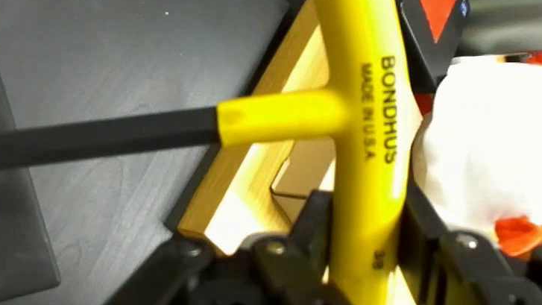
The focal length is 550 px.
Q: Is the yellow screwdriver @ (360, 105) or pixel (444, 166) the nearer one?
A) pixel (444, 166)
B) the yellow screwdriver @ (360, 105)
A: B
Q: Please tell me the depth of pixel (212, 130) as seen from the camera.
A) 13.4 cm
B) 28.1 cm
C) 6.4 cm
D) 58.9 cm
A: A
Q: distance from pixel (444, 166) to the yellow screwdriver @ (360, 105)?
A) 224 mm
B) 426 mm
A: B
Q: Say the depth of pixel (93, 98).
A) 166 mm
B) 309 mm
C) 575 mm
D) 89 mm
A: B
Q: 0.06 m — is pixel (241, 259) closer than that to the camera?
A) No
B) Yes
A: A
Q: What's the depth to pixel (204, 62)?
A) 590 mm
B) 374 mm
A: B
